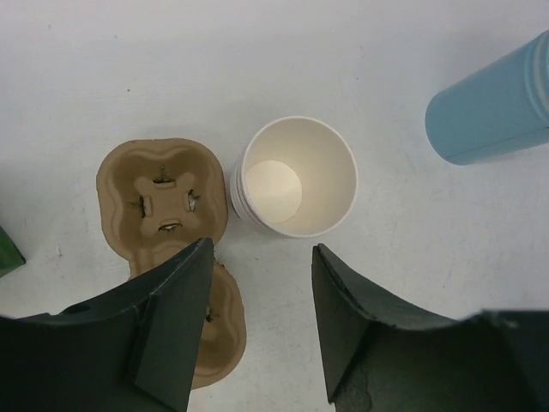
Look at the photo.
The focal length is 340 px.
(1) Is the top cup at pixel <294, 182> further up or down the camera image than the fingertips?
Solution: Up.
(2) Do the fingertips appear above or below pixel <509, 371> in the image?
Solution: Above.
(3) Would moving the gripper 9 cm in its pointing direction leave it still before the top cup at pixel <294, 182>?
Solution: Yes.
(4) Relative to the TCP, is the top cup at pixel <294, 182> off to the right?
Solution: Yes.
